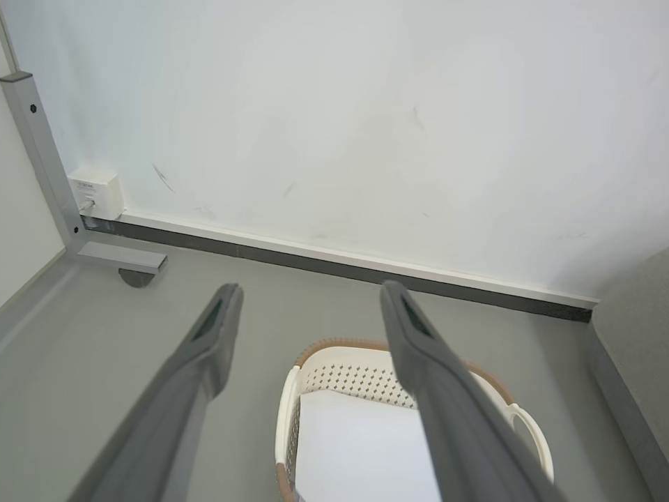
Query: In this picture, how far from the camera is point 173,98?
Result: 0.593 m
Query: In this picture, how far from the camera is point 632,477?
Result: 0.550 m
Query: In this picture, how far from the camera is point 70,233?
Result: 0.590 m
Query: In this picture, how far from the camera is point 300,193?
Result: 0.691 m
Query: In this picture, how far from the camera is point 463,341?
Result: 0.723 m
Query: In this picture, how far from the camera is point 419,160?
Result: 0.635 m
